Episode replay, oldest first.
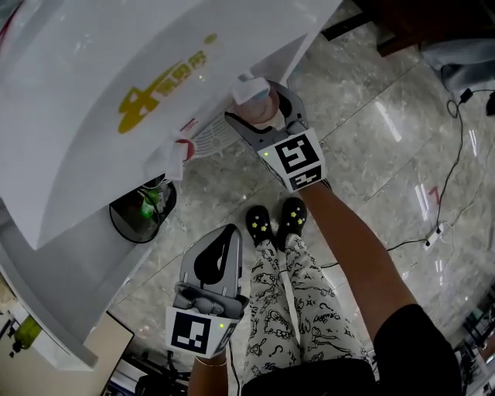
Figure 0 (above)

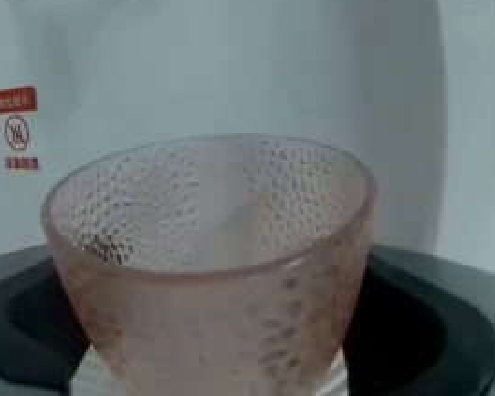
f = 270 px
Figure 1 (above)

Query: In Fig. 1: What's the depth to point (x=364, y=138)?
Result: 4.0 inches
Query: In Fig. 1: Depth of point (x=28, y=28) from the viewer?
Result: 3.6 inches
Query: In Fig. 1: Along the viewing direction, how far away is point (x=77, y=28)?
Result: 3.6 inches
